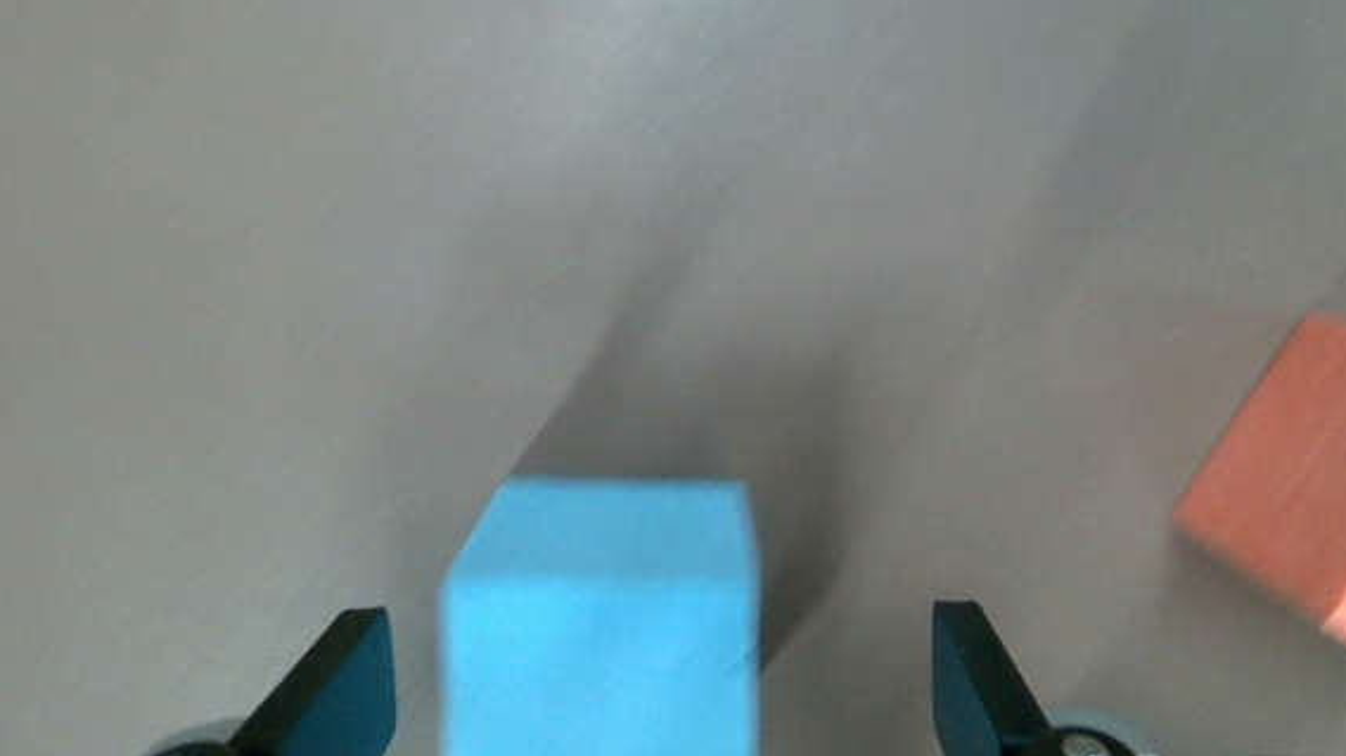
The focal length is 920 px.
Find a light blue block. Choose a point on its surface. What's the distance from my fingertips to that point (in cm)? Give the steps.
Where the fingertips would meet: at (663, 622), depth ≈ 16.4 cm
Light blue block: at (600, 603), depth ≈ 17.0 cm
Ahead = object depth − fingertip depth = 17.0 − 16.4 = 0.6 cm
Right of the fingertips ≈ -1.2 cm
Down from the fingertips ≈ -0.1 cm
Straight-line distance = √(ahead² + right² + down²) = √(0.6² + (-1.2)² + (-0.1)²) = 1.3 cm
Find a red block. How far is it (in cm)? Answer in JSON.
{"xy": [1337, 491], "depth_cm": 19.3}
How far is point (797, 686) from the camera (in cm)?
23.7
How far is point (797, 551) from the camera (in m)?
0.23
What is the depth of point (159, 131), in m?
0.21
